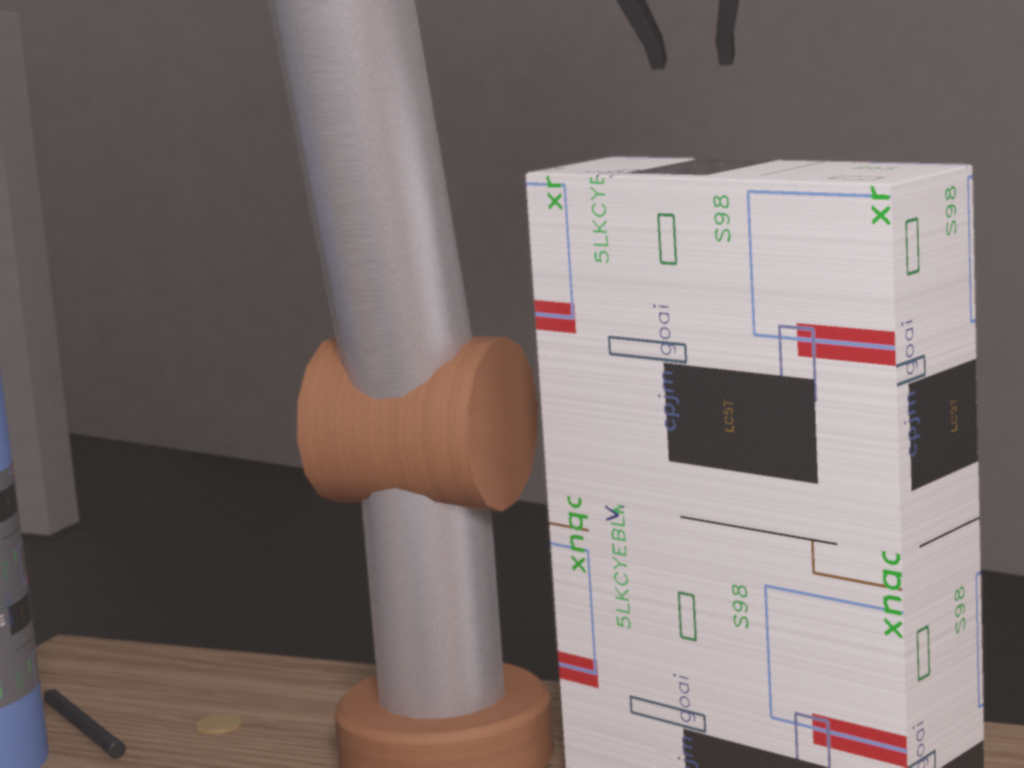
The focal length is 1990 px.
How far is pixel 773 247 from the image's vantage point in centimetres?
79.6

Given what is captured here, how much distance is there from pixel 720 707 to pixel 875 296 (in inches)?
8.10

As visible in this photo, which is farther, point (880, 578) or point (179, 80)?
point (179, 80)

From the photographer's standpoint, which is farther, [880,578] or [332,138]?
[332,138]

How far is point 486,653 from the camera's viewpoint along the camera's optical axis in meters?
0.94

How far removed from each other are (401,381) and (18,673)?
258mm

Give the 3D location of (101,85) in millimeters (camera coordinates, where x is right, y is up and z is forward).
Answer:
(-896, 652, 4345)

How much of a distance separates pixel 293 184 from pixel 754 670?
10.752ft

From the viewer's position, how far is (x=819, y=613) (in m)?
0.82

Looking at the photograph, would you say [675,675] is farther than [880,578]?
Yes

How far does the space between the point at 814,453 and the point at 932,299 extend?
78mm

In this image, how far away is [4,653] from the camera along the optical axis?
3.204ft

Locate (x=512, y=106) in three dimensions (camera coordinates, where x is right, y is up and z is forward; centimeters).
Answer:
(0.1, 50.7, 363.8)

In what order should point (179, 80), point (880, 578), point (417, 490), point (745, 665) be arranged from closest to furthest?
point (880, 578)
point (745, 665)
point (417, 490)
point (179, 80)

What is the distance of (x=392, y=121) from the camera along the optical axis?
855mm

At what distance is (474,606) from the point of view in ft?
3.07

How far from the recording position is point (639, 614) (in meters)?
0.89

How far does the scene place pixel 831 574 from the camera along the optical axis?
2.657 ft

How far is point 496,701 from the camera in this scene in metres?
0.95

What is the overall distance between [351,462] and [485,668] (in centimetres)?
12.0

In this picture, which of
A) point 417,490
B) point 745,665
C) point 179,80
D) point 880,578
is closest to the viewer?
point 880,578

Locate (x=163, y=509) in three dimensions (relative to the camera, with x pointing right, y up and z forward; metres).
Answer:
(-0.690, -0.249, 3.943)

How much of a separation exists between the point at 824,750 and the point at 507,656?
2.17 metres
